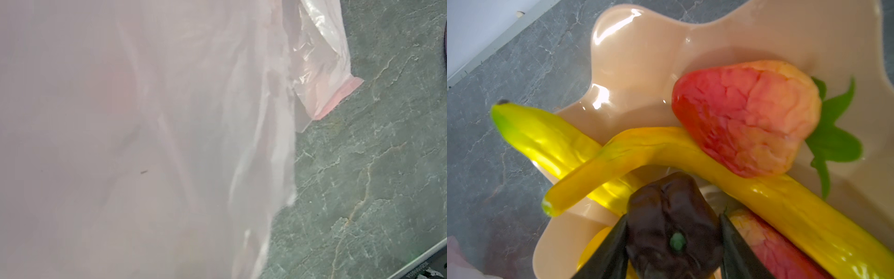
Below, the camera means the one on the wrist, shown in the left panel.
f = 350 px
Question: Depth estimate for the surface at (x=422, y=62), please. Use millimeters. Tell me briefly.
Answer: Roughly 488 mm from the viewpoint.

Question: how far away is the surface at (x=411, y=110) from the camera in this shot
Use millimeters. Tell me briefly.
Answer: 478 mm, roughly.

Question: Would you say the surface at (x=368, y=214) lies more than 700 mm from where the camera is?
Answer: nope

